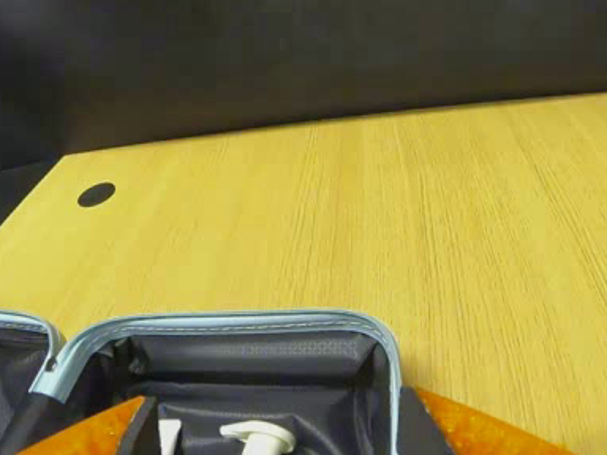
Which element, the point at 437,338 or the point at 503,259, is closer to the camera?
the point at 437,338

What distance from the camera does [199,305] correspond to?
453 millimetres

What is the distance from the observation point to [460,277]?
42.5 centimetres

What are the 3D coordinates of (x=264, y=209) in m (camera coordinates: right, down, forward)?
(-0.043, -0.023, 0.557)

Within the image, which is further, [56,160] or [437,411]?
[56,160]

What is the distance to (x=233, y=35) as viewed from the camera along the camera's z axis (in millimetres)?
590

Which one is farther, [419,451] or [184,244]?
[184,244]

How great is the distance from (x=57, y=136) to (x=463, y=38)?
0.613m

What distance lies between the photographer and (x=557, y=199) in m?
0.479

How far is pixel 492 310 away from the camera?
1.266 ft

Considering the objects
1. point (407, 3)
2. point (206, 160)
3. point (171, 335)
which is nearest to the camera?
point (171, 335)

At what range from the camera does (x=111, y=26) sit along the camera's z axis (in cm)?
57.4

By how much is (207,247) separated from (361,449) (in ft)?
0.991

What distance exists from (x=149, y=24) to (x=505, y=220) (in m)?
0.500

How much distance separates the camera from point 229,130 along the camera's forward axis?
2.305 feet

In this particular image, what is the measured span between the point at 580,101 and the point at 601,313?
0.429m

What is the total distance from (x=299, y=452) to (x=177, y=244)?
1.016 ft

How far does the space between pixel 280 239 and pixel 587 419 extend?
0.345 m

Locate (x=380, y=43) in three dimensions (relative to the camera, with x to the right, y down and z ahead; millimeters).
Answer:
(101, -264, 599)

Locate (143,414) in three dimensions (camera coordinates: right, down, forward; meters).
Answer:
(-0.047, 0.065, 0.137)

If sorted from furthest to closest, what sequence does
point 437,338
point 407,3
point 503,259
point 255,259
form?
point 407,3, point 255,259, point 503,259, point 437,338

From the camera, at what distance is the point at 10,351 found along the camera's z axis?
0.361 meters

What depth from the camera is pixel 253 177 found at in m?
0.612
